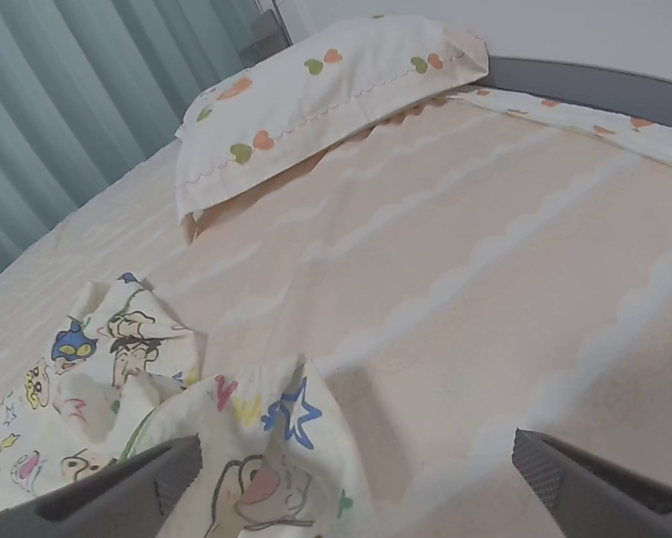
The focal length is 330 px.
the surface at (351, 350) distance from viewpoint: 159 millimeters
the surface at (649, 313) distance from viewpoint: 107 millimeters
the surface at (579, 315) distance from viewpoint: 123 millimeters
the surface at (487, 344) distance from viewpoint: 133 millimeters
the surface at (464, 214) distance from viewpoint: 200 millimeters
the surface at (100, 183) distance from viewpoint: 1226 millimeters
